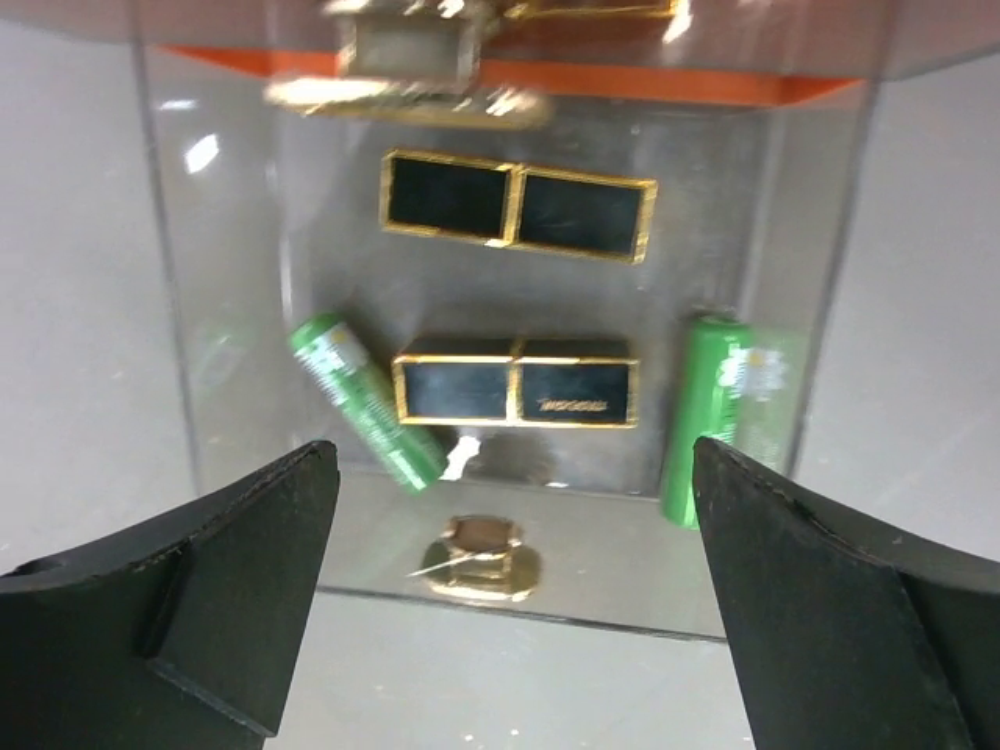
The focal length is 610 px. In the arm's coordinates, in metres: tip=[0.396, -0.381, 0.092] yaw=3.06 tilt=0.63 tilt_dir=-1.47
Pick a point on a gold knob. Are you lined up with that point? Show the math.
Gold knob: pixel (480, 561)
Spot straight below the gripper: (531, 405)
Offset right in the image: about -0.015 m
Offset up in the image: about -0.047 m
Image right, in the arm's axes = (cos(yaw), sin(yaw)) = (cos(3.06), sin(3.06)) = (-0.997, 0.082)
Image up, in the arm's axes = (-sin(yaw), cos(yaw)) = (-0.082, -0.997)
Move = offset right * image right + offset up * image up = -0.015 * (-0.997, 0.082) + (-0.047) * (-0.082, -0.997) = (0.019, 0.046) m
Target = tip + move = (0.396, -0.381) + (0.019, 0.046) = (0.415, -0.335) m
Distance to move = sqrt(0.019^2 + 0.046^2) = 0.050 m
Lined up (within 0.02 m)? 0.050 >= 0.02, so no
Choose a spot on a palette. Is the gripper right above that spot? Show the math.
Palette: pixel (516, 386)
Spot straight below the gripper: (531, 405)
Offset right in the image: about -0.005 m
Offset up in the image: about 0.007 m
Image right, in the arm's axes = (cos(yaw), sin(yaw)) = (cos(3.06), sin(3.06)) = (-0.997, 0.082)
Image up, in the arm's axes = (-sin(yaw), cos(yaw)) = (-0.082, -0.997)
Move = offset right * image right + offset up * image up = -0.005 * (-0.997, 0.082) + 0.007 * (-0.082, -0.997) = (0.004, -0.007) m
Target = tip + move = (0.396, -0.381) + (0.004, -0.007) = (0.400, -0.388) m
Distance to move = sqrt(0.004^2 + (-0.007)^2) = 0.008 m
Lined up (within 0.02 m)? 0.008 < 0.02, so yes
